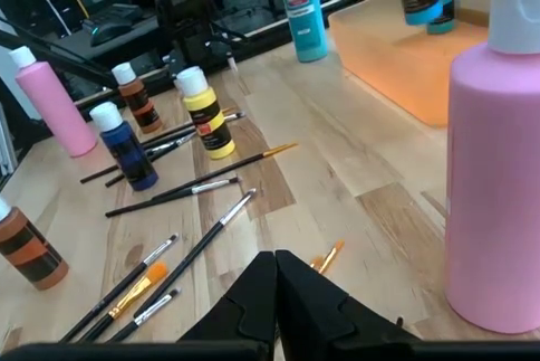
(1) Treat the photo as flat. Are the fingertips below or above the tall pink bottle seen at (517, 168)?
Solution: below
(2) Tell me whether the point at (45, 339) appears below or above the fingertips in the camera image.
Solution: below
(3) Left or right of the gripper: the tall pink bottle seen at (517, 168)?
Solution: right
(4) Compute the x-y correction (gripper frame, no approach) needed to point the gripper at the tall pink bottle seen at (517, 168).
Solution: right 8.7 cm, then up 2.2 cm
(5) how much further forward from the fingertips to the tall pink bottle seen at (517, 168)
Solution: 2.9 cm
